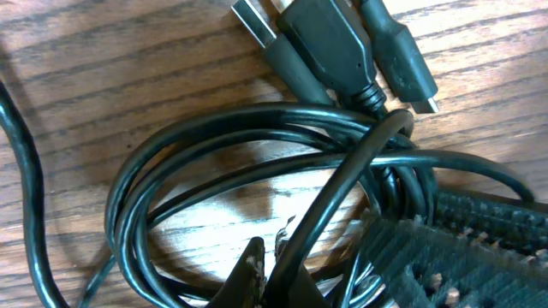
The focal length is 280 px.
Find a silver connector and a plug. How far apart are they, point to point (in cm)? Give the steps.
Silver connector: pixel (253, 21), depth ≈ 7.6 cm
Plug: pixel (318, 24), depth ≈ 7.3 cm
Gap in the image plane ≈ 1.8 cm
Depth gap = 7.6 − 7.3 = 0.3 cm
Distance = √(gap in the image plane² + depth gap²) = √(1.8² + 0.3²) = 1.8 cm
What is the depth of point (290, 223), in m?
0.109
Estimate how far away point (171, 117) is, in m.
0.086
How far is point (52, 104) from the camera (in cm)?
7.9
